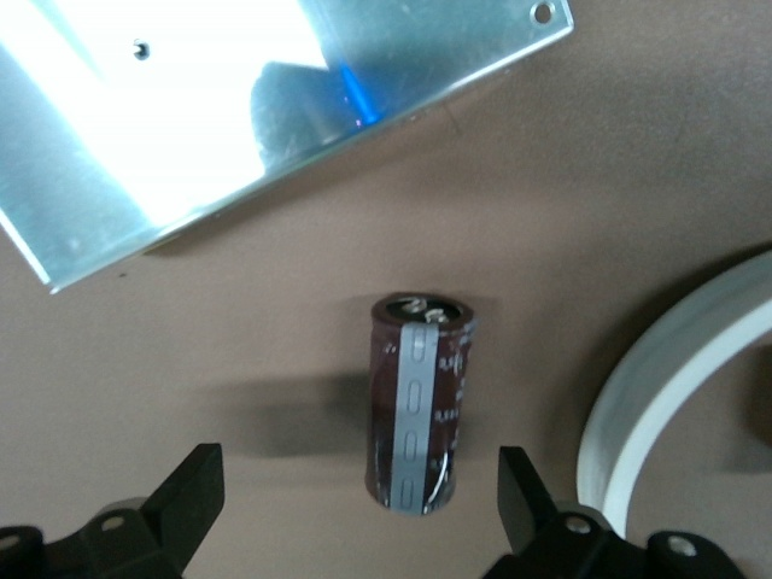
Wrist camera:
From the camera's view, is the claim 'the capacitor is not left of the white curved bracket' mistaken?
yes

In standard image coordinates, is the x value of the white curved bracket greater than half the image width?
yes

